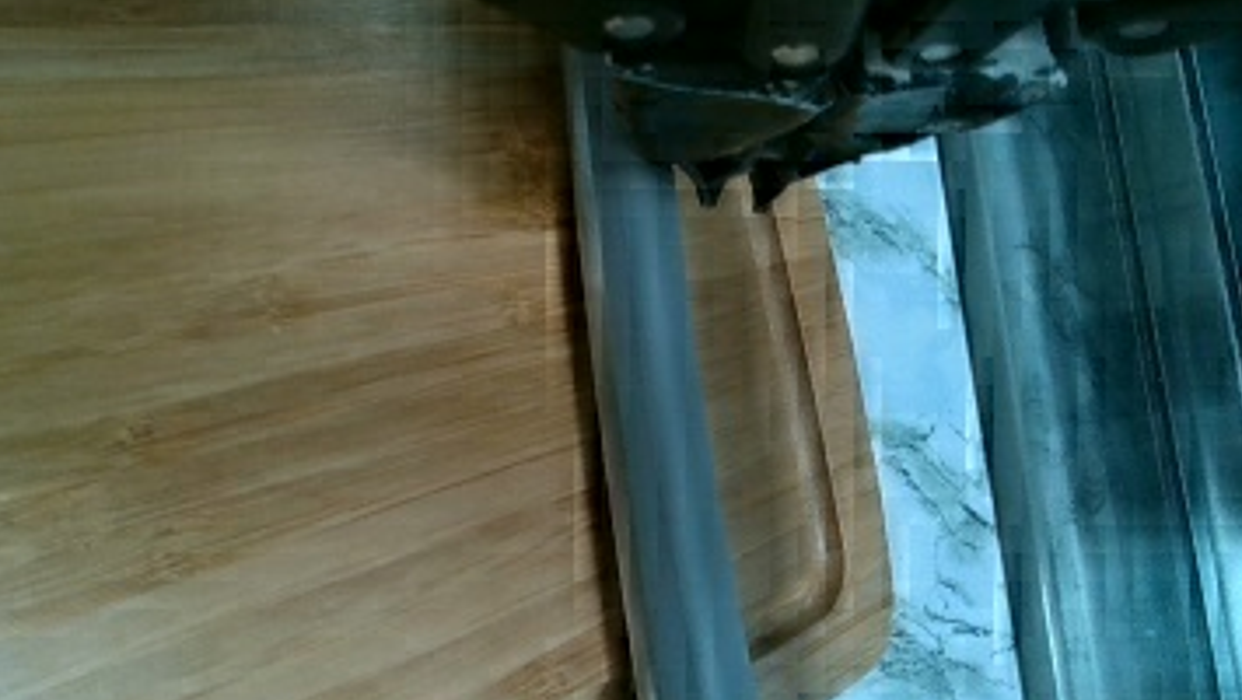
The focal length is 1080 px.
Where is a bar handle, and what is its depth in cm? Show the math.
Location: (662, 491)
Edges: (604, 437), (707, 421)
Span in pixels = √((707 - 604)² + (437 - 421)²) = 104 px
Real span ≈ 1.7 cm
Depth = focal length × real span / span in pixels = 1080 × 1.7 / 104 = 17.7 cm
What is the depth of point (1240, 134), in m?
0.298
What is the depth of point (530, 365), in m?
0.177
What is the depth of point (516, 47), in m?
0.188
